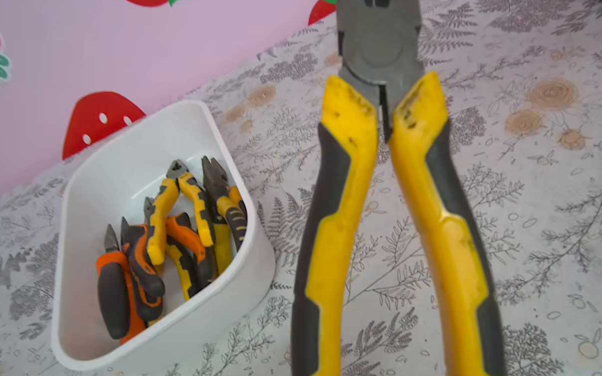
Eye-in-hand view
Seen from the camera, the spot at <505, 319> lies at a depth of 190mm.
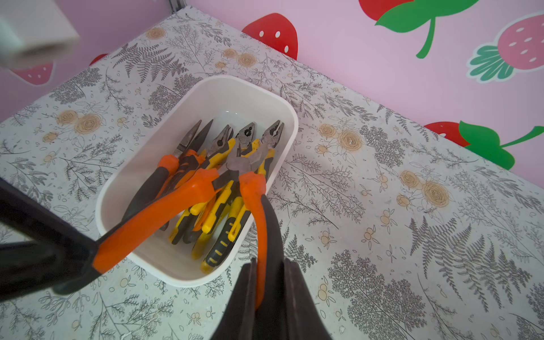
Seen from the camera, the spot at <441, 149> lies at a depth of 334mm.
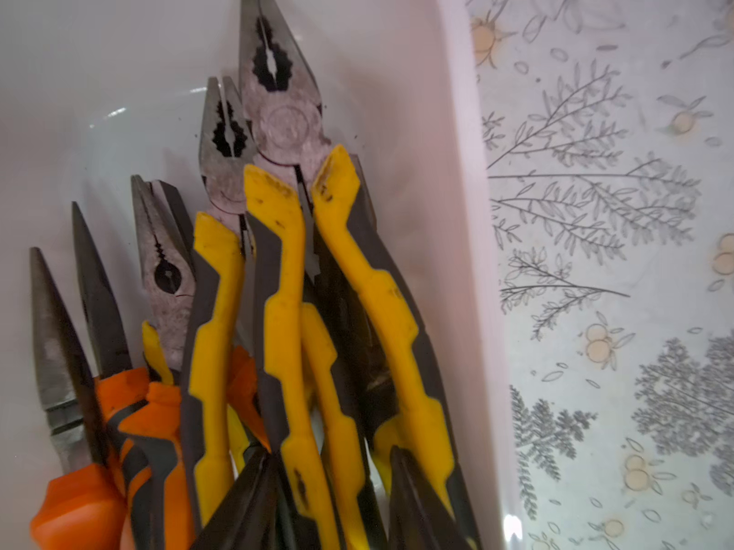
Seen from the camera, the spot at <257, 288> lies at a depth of 80mm.
